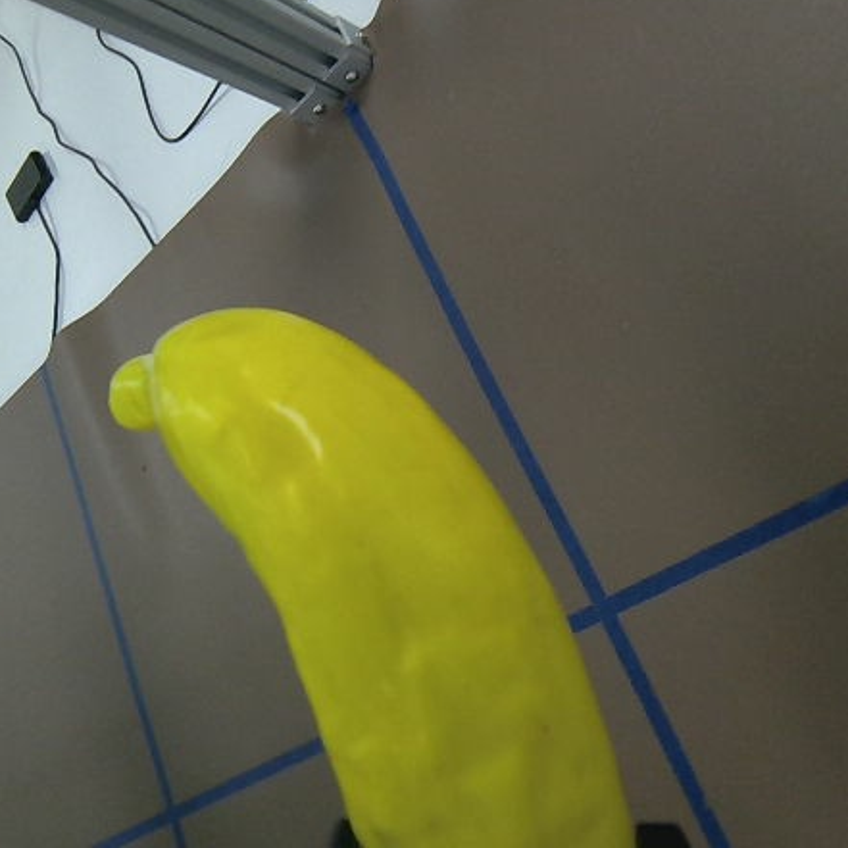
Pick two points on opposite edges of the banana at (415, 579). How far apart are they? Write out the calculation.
Physical size ≈ 3.9 cm
Edges: (292, 651), (513, 523)
Size in pixels = √((513 - 292)² + (651 - 523)²) = 255 px
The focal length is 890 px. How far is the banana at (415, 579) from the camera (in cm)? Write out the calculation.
Distance from the camera = focal length × physical size / size in pixels = 890 × 3.9 / 255 = 13.6 cm
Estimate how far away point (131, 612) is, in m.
0.704
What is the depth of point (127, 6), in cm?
46.9
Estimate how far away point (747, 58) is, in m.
0.441
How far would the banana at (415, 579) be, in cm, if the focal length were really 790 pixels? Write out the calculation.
Distance from the camera = focal length × physical size / size in pixels = 790 × 3.9 / 255 = 12.1 cm
